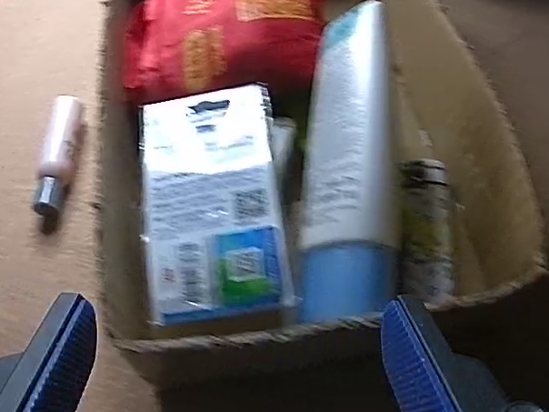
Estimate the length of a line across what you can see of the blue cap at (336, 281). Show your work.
Real size ≈ 3.6 cm
Edges: (303, 284), (396, 278)
Apparent size = √((396 - 303)² + (284 - 278)²) = 93 px
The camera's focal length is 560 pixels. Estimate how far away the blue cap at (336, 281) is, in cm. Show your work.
Depth = focal length · real size / apparent size = 560 · 3.6 / 93 = 21.7 cm
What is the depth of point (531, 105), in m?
0.310
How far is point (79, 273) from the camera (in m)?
0.272
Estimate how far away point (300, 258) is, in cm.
22.2
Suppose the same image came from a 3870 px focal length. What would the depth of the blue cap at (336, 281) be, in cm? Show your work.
Depth = focal length · real size / apparent size = 3870 · 3.6 / 93 = 149.8 cm
